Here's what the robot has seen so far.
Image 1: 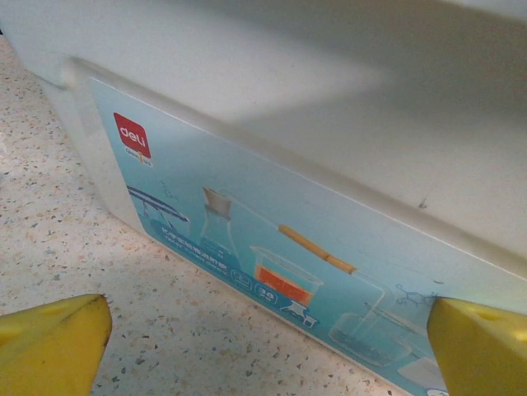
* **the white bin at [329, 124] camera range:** 7.2 cm
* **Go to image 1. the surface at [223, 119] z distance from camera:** 8.9 cm
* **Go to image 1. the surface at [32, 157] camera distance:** 23.5 cm
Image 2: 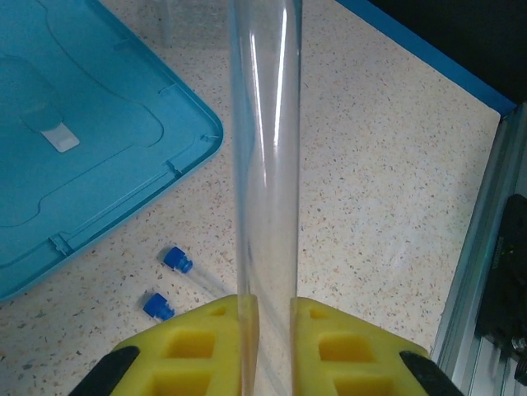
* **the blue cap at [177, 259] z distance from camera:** 25.1 cm
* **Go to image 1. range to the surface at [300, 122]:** 7.6 cm
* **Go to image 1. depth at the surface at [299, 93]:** 7.1 cm
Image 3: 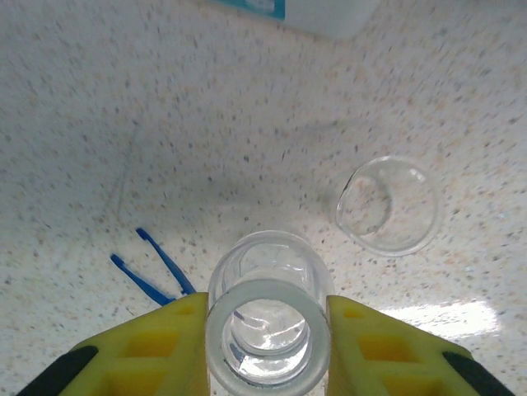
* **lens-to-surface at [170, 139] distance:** 21.6 cm
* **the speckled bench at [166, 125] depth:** 21.7 cm
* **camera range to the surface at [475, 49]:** 21.0 cm
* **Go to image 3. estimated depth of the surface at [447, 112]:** 21.0 cm
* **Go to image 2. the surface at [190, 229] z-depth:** 27.5 cm
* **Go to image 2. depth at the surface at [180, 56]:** 36.0 cm
